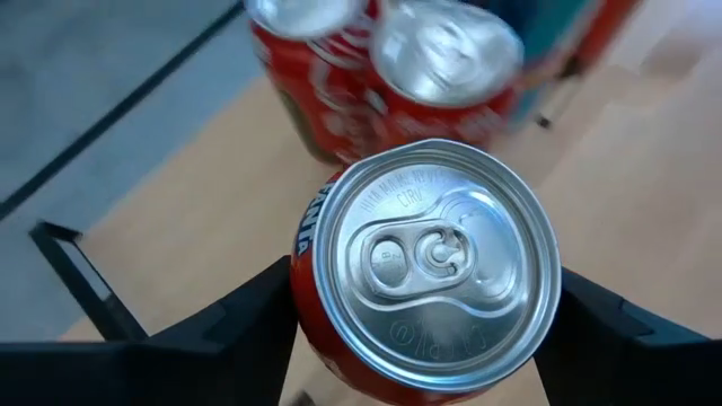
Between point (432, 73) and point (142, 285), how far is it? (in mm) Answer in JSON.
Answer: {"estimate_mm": 242}
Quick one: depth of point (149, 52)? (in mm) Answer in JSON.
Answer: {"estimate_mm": 1628}
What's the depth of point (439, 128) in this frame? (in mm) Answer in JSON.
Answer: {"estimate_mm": 145}
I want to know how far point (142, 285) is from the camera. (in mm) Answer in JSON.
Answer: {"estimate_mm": 257}
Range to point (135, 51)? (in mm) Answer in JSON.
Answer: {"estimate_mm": 1640}
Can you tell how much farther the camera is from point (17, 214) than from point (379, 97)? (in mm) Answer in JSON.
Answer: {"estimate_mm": 1258}
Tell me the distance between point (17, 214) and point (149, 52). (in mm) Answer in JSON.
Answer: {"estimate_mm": 851}
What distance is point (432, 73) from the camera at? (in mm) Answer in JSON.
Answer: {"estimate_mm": 140}
